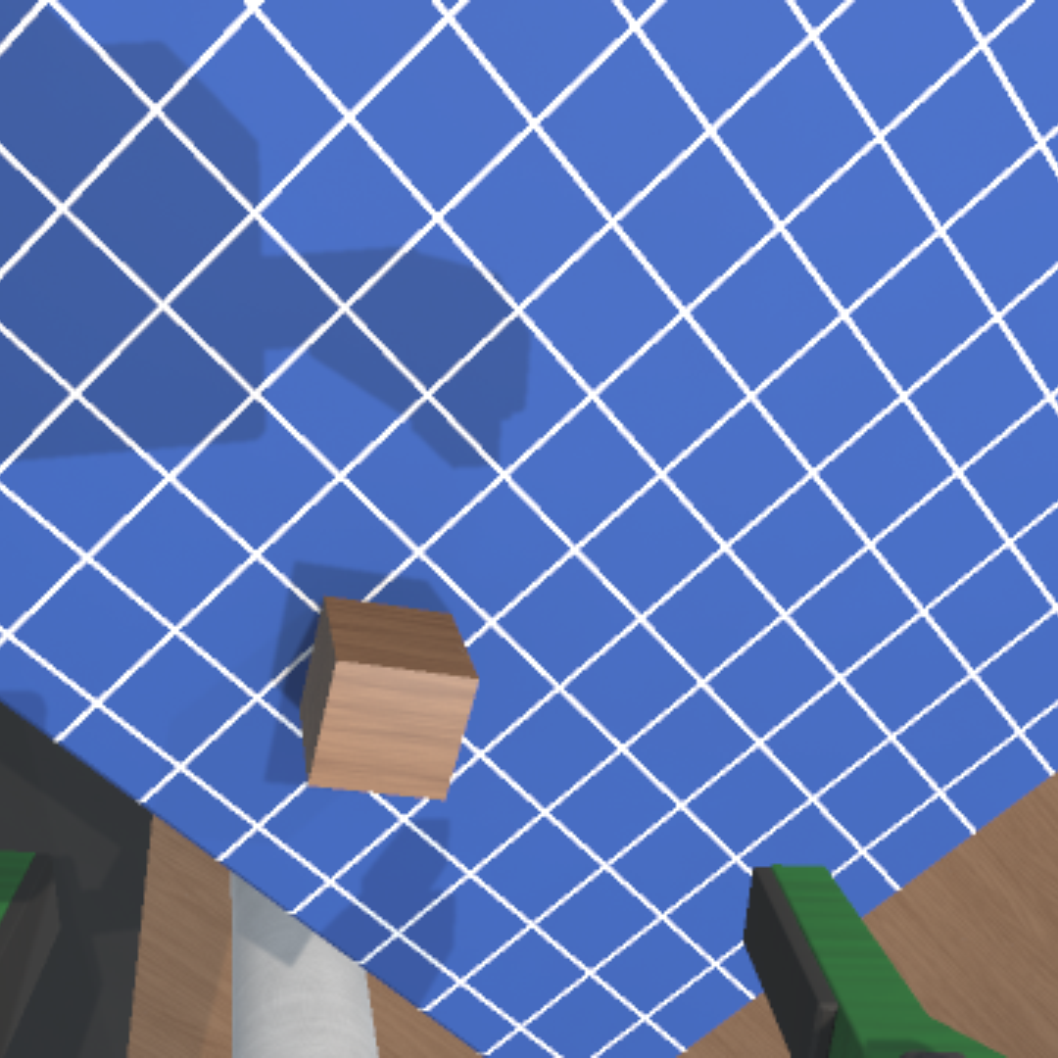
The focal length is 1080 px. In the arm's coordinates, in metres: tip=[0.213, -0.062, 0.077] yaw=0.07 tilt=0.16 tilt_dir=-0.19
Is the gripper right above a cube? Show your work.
Cube: at (386, 700)
Spot straight below the gripper: (334, 587)
Offset right in the image: about 0.007 m
Offset up in the image: about -0.012 m
Image right, in the arm's axes = (cos(yaw), sin(yaw)) = (cos(0.07), sin(0.07)) = (0.998, 0.070)
Image up, in the arm's axes = (-sin(yaw), cos(yaw)) = (-0.070, 0.998)
Move = offset right * image right + offset up * image up = 0.007 * (0.998, 0.070) + (-0.012) * (-0.070, 0.998) = (0.008, -0.011) m
Target = tip + move = (0.213, -0.062) + (0.008, -0.011) = (0.221, -0.073) m
Distance to move = sqrt(0.008^2 + (-0.011)^2) = 0.014 m
Lined up (within 0.02 m)? 0.014 < 0.02, so yes
